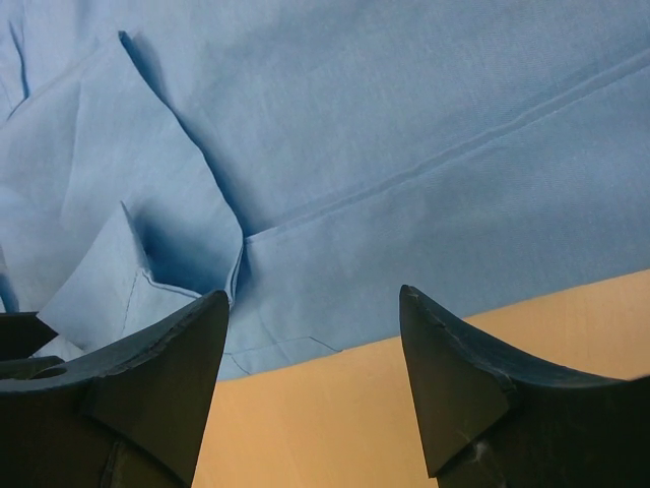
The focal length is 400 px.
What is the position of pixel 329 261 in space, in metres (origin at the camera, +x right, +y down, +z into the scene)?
(0.001, 0.008, 0.226)

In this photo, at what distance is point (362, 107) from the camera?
0.663 ft

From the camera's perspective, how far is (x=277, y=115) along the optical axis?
0.718 ft

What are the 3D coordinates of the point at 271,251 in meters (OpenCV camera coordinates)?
(-0.033, 0.003, 0.238)

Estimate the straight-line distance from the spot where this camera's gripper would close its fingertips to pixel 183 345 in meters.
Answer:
0.056

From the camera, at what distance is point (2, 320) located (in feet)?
0.952

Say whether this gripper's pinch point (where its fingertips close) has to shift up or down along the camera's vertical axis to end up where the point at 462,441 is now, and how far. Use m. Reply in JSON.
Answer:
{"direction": "down", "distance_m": 0.021}

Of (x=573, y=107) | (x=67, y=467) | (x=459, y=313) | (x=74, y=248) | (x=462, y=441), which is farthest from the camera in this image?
(x=74, y=248)

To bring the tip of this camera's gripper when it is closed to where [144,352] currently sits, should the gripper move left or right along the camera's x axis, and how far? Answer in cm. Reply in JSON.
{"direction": "left", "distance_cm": 3.5}

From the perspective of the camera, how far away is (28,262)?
0.338 m

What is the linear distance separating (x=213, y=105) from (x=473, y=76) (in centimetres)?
14.2

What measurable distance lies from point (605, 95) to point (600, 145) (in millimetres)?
20

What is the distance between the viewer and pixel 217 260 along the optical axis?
25.3 cm

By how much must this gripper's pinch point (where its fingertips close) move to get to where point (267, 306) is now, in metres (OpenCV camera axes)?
(-0.032, 0.018, 0.101)

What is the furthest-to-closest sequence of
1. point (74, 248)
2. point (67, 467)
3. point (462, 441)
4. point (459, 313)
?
point (74, 248) → point (459, 313) → point (462, 441) → point (67, 467)

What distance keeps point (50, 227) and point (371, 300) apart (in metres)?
0.265

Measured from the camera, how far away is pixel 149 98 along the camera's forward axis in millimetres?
248

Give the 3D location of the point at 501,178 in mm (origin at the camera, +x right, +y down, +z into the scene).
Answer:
(80, -31, 184)

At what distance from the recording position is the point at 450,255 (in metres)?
0.200

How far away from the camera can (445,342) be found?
93 mm

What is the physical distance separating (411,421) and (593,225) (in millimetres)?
142

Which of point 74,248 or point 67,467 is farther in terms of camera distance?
point 74,248

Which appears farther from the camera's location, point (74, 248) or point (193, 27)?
point (74, 248)

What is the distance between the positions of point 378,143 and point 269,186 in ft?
0.221

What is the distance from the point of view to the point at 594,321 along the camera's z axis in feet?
0.599

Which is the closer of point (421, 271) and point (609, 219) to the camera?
point (609, 219)

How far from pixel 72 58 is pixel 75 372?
0.293 metres
